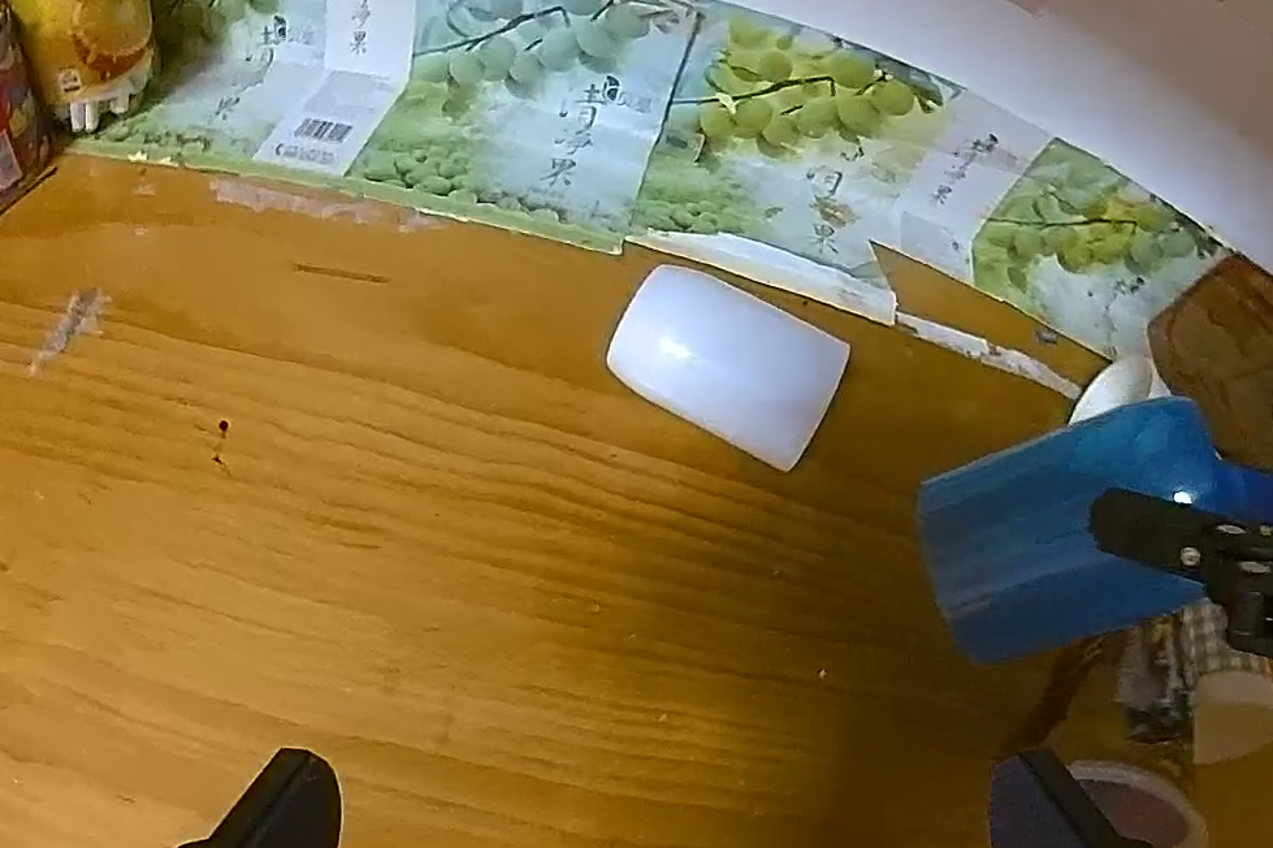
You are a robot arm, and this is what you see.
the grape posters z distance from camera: 16.4 inches
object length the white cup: 3.5 inches
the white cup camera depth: 12.1 inches
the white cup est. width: 2.3 inches
